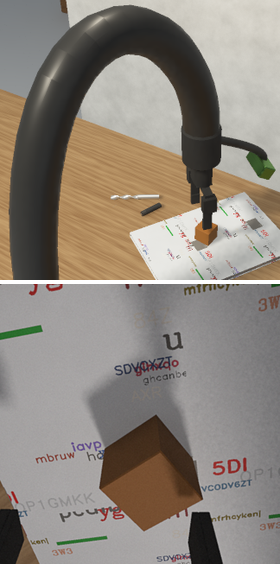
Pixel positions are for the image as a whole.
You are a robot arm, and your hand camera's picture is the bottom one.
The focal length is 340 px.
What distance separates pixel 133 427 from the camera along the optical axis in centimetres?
15.2

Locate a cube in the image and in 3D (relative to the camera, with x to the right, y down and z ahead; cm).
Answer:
(149,475), at (0.4, 1.9, 12.8)

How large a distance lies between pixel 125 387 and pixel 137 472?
0.037 metres

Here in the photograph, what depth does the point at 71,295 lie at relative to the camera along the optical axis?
124 millimetres

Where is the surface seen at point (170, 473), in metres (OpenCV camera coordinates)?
(0.012, 0.019, 0.128)

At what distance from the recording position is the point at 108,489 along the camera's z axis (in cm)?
13.1

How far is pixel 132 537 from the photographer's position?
186 millimetres

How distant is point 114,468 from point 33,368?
0.171 ft

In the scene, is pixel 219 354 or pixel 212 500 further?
pixel 212 500

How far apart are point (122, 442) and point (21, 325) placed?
0.207 feet

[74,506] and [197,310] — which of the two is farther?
[74,506]

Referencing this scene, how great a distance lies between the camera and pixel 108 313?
12.8 centimetres

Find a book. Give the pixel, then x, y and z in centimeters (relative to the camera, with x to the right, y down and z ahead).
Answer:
(125, 371), at (-0.6, -2.1, 13.9)

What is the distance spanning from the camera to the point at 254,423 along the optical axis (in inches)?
5.97

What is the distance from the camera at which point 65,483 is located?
167mm

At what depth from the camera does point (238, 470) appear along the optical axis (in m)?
0.164

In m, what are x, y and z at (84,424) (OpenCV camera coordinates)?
(-0.025, 0.000, 0.151)

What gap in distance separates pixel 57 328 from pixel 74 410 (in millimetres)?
36

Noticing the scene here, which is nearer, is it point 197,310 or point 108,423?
point 197,310
